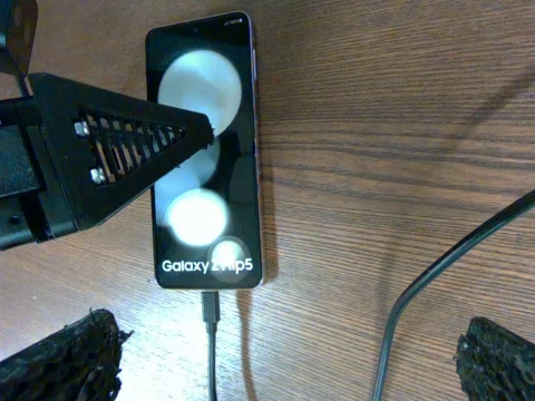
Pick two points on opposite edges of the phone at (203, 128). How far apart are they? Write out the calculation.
True span ≈ 16.5 cm
Edge pixels: (199, 20), (210, 289)
Span in the image = sqrt((210 - 199)^2 + (289 - 20)^2) = 269 px
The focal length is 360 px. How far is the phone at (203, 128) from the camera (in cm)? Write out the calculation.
Distance = focal length * true span / span in the image = 360 * 16.5 / 269 = 22.1 cm
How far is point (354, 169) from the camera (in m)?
0.185
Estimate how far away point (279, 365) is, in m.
0.208
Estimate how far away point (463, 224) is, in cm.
15.8
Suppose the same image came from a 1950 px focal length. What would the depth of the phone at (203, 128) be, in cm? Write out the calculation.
Distance = focal length * true span / span in the image = 1950 * 16.5 / 269 = 119.6 cm
